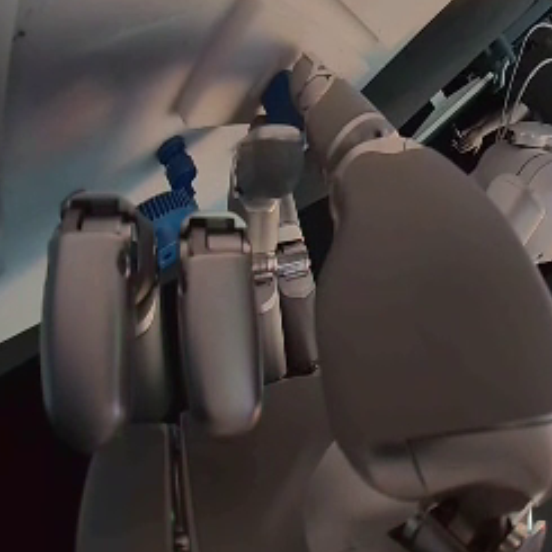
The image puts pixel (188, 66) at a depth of 9.2 centimetres.
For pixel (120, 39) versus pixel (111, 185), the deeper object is pixel (111, 185).
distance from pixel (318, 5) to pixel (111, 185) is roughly 10.7 centimetres
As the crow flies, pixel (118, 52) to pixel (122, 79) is 1.0 centimetres.
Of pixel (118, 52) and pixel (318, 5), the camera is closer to pixel (118, 52).
